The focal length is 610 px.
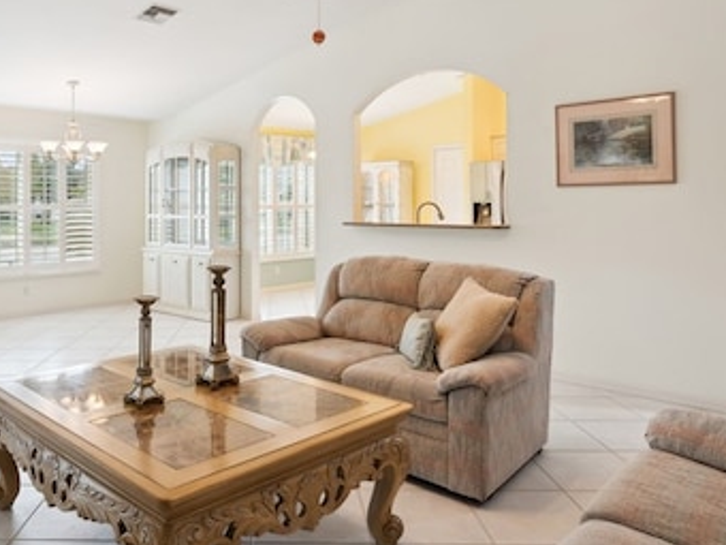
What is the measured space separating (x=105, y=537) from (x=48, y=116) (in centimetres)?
570

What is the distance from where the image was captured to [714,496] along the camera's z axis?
6.14ft

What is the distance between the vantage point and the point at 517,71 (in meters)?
4.65

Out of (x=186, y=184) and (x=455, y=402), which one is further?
(x=186, y=184)

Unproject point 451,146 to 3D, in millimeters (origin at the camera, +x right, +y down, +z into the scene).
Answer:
(1206, -1841, 8910)

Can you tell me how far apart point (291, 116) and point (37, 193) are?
365cm

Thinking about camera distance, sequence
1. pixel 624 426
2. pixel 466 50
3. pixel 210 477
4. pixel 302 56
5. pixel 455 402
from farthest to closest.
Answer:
pixel 302 56 > pixel 466 50 > pixel 624 426 > pixel 455 402 > pixel 210 477

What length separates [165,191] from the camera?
7.05 metres

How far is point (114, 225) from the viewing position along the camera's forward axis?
24.0 feet

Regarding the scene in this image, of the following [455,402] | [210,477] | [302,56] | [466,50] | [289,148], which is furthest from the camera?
[289,148]

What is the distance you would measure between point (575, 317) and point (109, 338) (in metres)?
3.95

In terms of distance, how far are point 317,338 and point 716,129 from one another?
2.77 m

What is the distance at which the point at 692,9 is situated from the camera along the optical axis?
4044mm

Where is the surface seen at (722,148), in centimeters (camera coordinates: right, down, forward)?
(214, -79, 407)

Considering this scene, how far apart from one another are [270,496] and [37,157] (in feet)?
19.9

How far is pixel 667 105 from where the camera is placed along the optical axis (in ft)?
13.7

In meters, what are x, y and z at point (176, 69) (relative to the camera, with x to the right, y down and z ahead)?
(-1.92, -2.08, 5.81)

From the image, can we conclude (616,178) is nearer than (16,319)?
Yes

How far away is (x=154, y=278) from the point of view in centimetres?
735

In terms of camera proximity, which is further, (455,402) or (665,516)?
(455,402)

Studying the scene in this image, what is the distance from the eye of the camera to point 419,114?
30.3 ft

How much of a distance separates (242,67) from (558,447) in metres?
4.59

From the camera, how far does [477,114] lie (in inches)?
317
